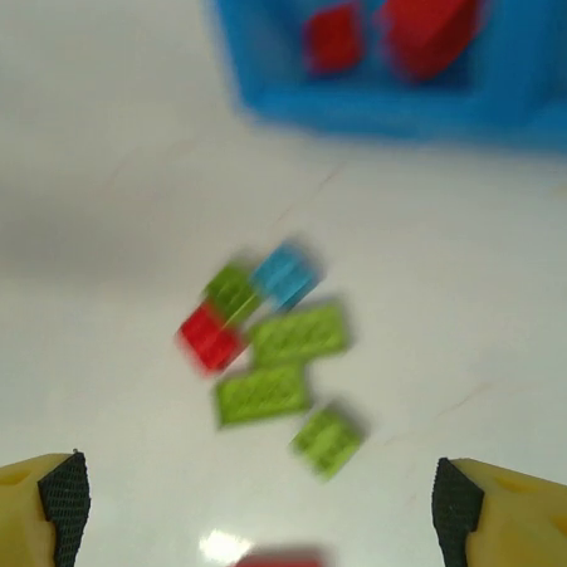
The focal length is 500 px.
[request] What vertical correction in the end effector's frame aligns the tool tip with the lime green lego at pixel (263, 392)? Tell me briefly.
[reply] You'd move 12.8 centimetres down.
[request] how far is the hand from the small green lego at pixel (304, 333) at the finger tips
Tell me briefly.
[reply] It's 22.9 centimetres.
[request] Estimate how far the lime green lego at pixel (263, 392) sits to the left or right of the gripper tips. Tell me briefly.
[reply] Around 0.3 centimetres to the right.
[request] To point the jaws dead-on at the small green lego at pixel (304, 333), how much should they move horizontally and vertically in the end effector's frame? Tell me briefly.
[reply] It's 2.9 centimetres to the right and 9.0 centimetres down.
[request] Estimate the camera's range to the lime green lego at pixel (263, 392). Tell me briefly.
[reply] I'd estimate 32.7 centimetres.
